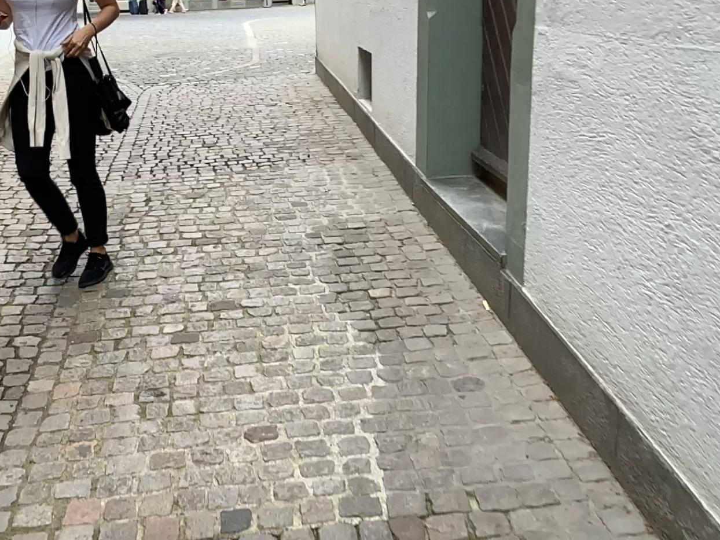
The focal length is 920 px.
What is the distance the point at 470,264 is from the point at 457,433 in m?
1.18

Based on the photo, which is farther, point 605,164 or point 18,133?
point 18,133

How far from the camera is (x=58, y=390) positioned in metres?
2.95

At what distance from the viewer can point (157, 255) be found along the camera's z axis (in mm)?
4118

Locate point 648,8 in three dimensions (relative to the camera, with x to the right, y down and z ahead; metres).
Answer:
(0.65, -0.59, 2.12)

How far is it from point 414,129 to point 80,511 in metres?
3.05

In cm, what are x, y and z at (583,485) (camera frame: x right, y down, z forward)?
(56, 55, 243)

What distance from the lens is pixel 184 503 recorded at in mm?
2377

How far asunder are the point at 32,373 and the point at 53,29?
139 centimetres

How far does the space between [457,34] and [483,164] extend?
64 centimetres

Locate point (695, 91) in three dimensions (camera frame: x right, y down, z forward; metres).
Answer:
(0.69, -0.37, 1.94)

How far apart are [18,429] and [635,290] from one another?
1791 mm

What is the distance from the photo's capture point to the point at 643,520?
228cm

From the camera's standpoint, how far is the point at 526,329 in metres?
3.04

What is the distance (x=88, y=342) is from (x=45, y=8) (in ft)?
4.43

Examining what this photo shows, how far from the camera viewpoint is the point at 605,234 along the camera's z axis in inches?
96.4

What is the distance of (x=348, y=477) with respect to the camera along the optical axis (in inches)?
97.6

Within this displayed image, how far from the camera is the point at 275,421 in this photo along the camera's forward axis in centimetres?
275

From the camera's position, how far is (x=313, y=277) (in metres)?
3.84
